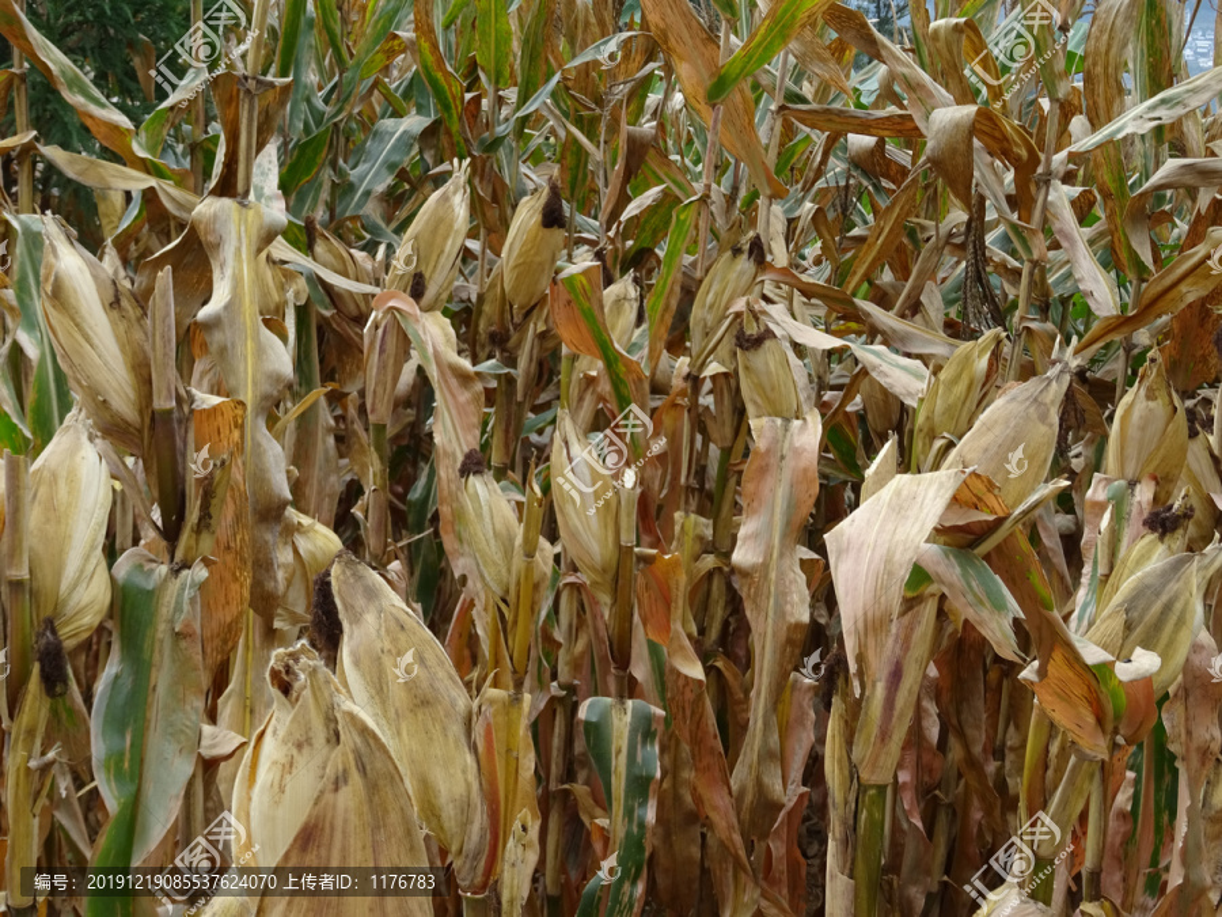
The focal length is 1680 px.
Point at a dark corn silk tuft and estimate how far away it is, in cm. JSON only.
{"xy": [325, 620], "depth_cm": 111.2}
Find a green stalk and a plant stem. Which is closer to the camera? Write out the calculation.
Green stalk: pixel (1039, 227), depth ≈ 180.5 cm
Plant stem: pixel (167, 409), depth ≈ 120.1 cm
Compare the depths: 120.1 < 180.5
Answer: plant stem
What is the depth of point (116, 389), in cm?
122.0
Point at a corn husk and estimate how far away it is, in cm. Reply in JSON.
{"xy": [414, 711], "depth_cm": 105.9}
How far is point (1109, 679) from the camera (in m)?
1.193
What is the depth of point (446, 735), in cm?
106.2
